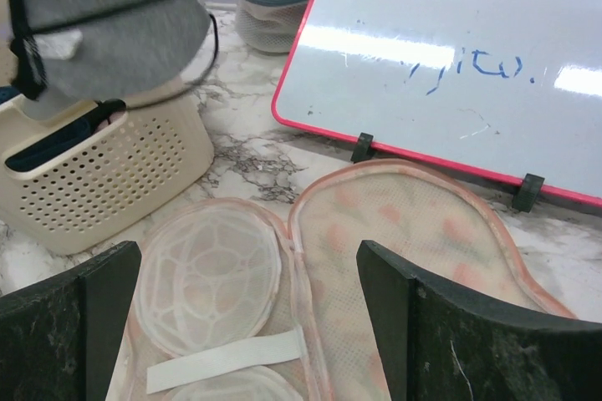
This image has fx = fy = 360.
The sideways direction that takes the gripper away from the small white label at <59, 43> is right.
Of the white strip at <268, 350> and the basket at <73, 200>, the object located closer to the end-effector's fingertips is the white strip.
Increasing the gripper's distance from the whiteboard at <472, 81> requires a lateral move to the left.
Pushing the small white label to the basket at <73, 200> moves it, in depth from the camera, farther
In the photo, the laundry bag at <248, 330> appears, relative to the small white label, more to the right.
